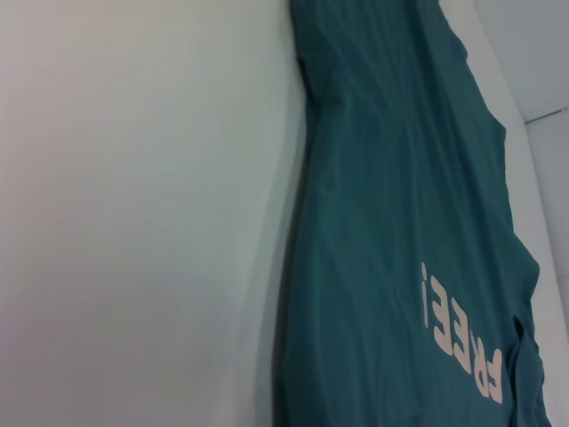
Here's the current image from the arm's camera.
- which of the surface at (559,63) and the surface at (44,353) does the camera see from farther away
- the surface at (559,63)
- What distance is the surface at (318,299) from the camera at in centimeters?
- 23.8 centimetres
- Am I right that the surface at (483,282) is closer to the camera than the surface at (548,175), or not?
- yes
- What's the depth to the surface at (303,317) in centimeters?
- 22.2 centimetres
- Find the depth of the surface at (368,378). I need it in centimeters.
- 26.3 centimetres
